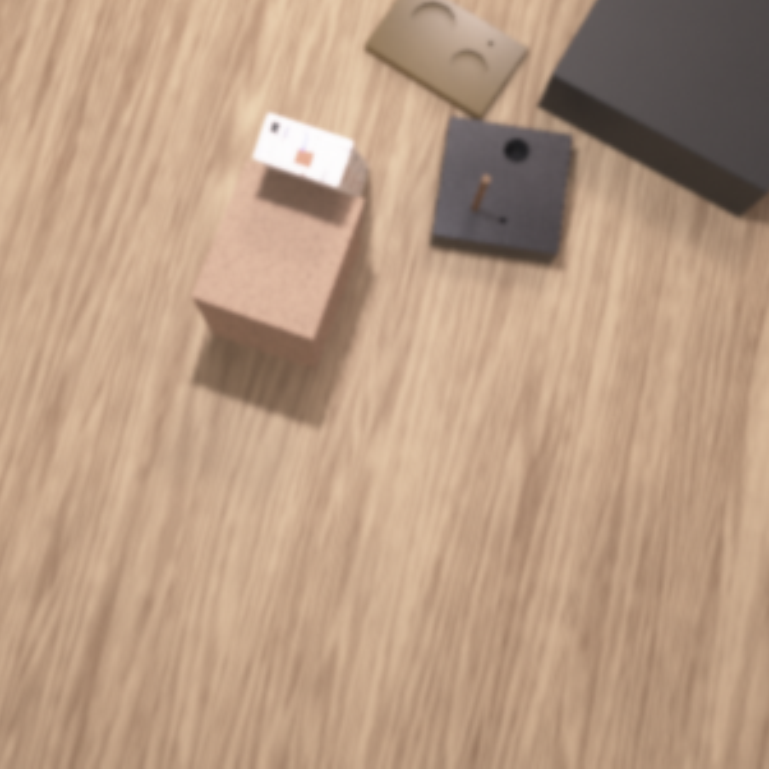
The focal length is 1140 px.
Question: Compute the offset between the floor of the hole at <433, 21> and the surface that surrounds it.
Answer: 0.5 centimeters

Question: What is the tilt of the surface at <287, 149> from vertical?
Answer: 74°

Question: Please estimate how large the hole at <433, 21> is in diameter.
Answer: 3.3 centimeters

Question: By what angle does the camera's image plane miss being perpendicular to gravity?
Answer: 9°

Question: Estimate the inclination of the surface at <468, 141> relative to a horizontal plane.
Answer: 0°

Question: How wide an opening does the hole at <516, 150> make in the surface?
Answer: 1.9 centimeters

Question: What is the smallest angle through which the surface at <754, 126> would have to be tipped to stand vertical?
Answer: 90°

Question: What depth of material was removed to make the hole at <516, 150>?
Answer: 2.2 centimeters

